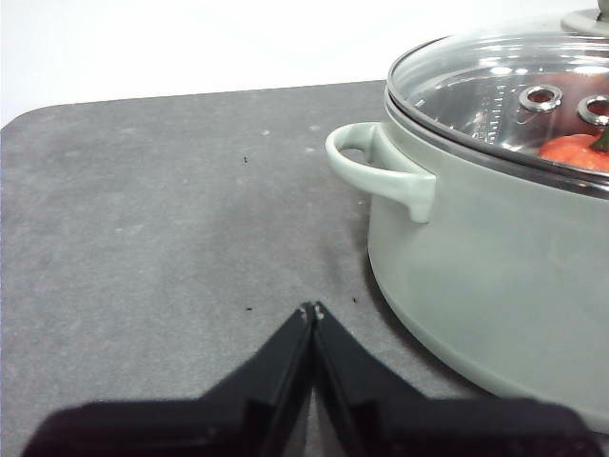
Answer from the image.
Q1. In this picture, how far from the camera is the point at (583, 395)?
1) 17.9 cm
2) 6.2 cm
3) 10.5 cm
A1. 1

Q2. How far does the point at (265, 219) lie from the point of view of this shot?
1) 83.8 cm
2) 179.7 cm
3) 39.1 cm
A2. 3

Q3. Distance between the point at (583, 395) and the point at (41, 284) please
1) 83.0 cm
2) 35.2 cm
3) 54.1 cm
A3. 2

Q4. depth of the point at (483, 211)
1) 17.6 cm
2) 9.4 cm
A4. 1

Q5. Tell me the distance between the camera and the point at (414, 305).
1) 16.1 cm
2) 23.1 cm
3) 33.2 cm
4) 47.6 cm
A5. 2

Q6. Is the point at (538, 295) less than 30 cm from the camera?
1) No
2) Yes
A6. 2

